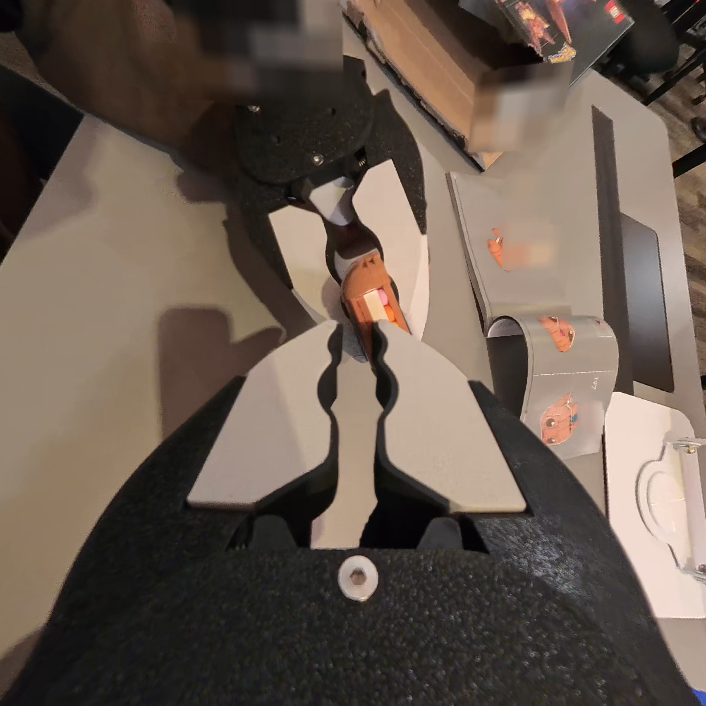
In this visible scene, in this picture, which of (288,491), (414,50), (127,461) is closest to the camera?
(288,491)

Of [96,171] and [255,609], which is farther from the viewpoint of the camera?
[96,171]

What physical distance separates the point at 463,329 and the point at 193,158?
0.936ft

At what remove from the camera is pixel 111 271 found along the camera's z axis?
0.238 m

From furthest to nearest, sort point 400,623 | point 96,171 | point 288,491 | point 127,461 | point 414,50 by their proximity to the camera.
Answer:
point 414,50 > point 96,171 > point 127,461 > point 288,491 > point 400,623

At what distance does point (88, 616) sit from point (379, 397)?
80 mm

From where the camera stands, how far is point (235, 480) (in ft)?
0.224

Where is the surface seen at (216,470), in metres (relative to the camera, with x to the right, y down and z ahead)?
(-0.028, 0.024, 0.070)

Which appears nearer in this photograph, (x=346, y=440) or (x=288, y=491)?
(x=288, y=491)

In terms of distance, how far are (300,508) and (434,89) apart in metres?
0.483

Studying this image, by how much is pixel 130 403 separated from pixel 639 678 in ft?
0.856

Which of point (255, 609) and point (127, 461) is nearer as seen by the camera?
point (255, 609)

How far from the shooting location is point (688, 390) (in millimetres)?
448

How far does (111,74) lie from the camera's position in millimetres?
236

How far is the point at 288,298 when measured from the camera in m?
0.279

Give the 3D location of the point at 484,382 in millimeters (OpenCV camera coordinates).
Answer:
(131, 29, 330)

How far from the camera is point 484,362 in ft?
1.105

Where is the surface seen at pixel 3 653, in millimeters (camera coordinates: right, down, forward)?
(-186, 160, 184)

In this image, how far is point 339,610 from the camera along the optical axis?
0.155 feet

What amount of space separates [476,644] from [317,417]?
0.168 ft

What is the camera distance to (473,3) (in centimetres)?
43.5

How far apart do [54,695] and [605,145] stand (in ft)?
2.386

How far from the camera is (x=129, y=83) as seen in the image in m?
0.237
